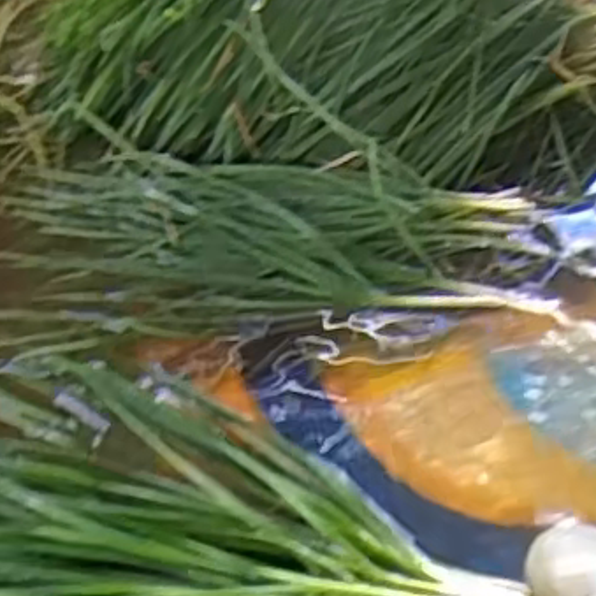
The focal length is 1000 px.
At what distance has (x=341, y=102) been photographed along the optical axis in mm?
752

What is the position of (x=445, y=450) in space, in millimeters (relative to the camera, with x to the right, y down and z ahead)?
(95, 98, 634)

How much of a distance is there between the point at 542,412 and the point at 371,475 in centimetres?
12.5

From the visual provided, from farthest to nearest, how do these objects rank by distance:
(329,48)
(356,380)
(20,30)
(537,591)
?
(20,30) → (329,48) → (356,380) → (537,591)

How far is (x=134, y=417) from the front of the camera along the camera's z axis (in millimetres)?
636

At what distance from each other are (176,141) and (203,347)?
17.6 cm

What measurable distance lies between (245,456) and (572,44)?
0.410 meters

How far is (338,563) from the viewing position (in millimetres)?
549

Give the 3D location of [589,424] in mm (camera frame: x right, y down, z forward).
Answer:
(190, 82, 643)

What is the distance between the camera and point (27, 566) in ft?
1.838

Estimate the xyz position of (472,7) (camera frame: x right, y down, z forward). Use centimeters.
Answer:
(13.1, -21.7, 76.2)

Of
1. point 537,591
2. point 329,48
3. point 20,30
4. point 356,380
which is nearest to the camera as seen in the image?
point 537,591

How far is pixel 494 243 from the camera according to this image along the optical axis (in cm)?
72.5

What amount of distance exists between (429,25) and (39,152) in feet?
1.072

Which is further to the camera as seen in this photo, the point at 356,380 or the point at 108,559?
the point at 356,380

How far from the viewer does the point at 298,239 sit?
28.34 inches

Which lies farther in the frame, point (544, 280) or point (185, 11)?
point (185, 11)

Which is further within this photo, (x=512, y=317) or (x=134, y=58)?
(x=134, y=58)

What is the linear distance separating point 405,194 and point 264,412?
7.63 inches

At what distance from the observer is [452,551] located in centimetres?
57.4

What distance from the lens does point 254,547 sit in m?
0.559

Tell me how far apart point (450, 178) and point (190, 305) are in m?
0.217

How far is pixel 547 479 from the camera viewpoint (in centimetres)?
62.2
